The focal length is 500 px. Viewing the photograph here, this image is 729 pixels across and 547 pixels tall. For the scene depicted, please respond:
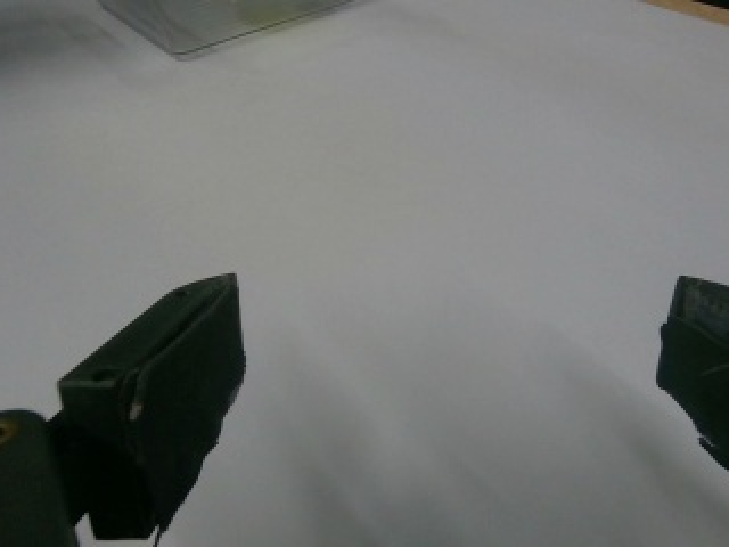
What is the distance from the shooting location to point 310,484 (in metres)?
0.140

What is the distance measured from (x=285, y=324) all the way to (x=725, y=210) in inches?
7.55

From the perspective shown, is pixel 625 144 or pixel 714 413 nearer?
pixel 714 413

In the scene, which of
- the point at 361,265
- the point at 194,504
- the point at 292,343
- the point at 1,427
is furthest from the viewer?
the point at 361,265

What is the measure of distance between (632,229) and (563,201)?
0.102 ft

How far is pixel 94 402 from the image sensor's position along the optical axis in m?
0.063

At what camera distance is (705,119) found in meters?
0.251

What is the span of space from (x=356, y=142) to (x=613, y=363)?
0.165 m

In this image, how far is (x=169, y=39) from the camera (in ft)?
1.162

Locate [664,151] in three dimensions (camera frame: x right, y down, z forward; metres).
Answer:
(0.149, -0.061, 0.235)

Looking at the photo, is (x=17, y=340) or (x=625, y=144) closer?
(x=17, y=340)

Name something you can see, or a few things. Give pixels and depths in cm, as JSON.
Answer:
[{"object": "tray", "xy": [226, 23], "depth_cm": 37.2}]

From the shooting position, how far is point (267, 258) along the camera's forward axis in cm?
20.4

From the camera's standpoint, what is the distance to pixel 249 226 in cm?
21.8

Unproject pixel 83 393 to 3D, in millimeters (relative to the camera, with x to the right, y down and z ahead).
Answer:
(-35, 15, 63)

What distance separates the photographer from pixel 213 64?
0.332 metres

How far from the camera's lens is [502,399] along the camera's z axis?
0.502 feet

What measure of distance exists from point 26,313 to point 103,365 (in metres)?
0.156
